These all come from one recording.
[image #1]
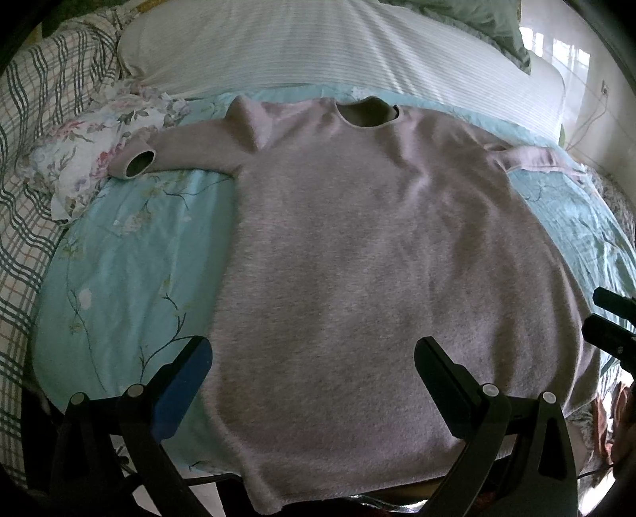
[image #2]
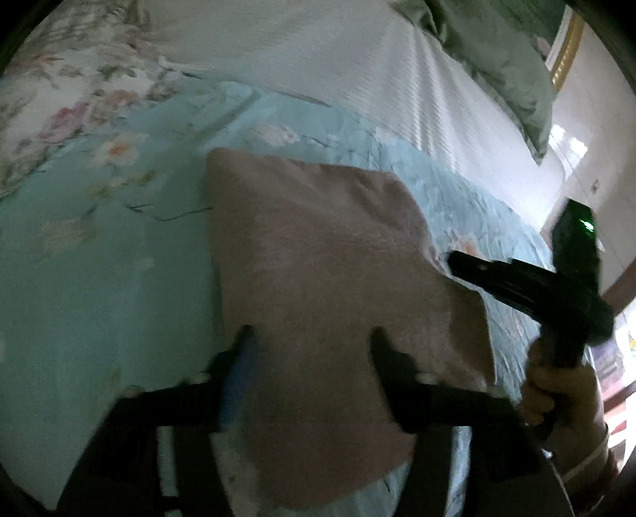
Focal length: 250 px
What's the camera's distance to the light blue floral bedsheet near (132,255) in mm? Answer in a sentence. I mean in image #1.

Seen from the camera, the light blue floral bedsheet near (132,255) lies at a depth of 263 millimetres.

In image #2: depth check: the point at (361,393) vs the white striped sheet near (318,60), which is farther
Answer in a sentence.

Comparing the white striped sheet near (318,60) and the point at (361,393), the more distant object is the white striped sheet near (318,60).

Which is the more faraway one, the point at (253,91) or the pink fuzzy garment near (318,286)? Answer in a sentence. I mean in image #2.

Of the point at (253,91) and the pink fuzzy garment near (318,286), the one sitting further away is the point at (253,91).

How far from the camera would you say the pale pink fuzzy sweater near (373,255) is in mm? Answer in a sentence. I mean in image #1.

The camera's distance to the pale pink fuzzy sweater near (373,255) comes out to 247 millimetres.

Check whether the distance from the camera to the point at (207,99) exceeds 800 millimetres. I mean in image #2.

no

